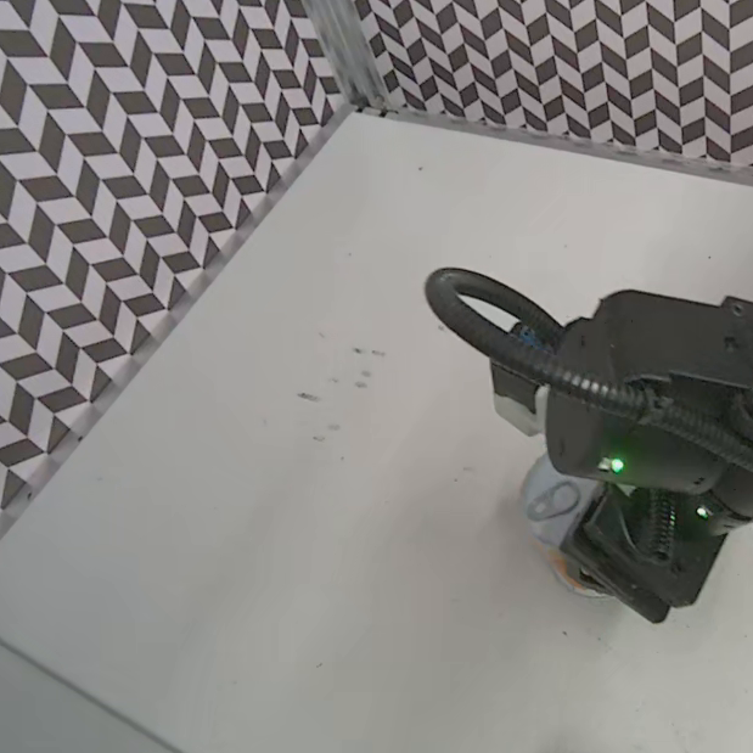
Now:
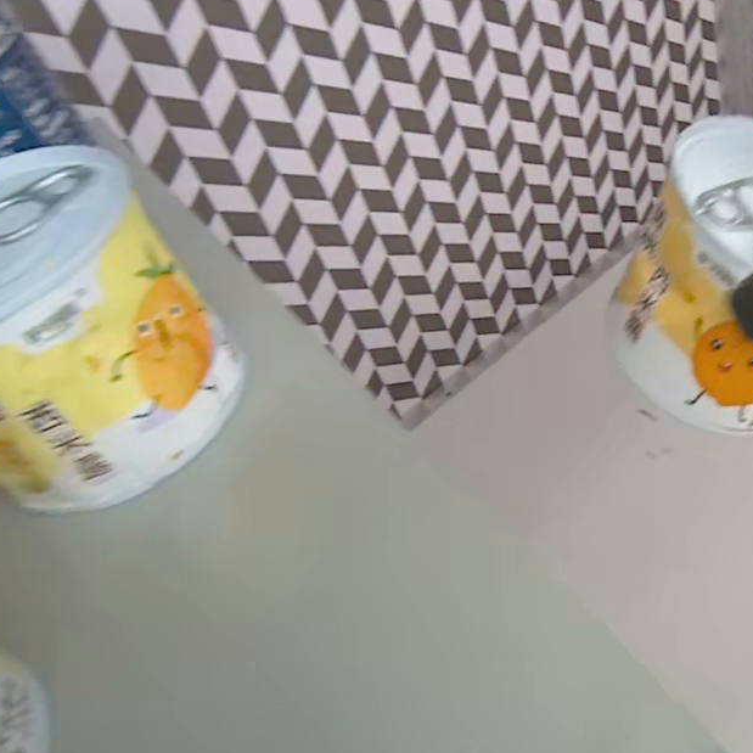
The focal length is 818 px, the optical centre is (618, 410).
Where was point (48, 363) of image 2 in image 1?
out of view
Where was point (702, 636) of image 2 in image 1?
[405, 603]
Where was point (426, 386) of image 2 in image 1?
[61, 438]
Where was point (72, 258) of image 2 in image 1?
out of view
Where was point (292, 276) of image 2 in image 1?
out of view
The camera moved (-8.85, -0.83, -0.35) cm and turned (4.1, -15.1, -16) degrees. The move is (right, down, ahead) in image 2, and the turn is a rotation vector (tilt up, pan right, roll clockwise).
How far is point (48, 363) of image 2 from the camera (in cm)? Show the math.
Same point in image 1: out of view, so can't triangulate
Depth by eye ≈ 19.7 cm
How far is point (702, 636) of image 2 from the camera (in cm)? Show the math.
Same point in image 1: (405, 603)
Lens distortion: small, but non-square pixels can throw off triangulation
Depth by eye ≈ 55.8 cm
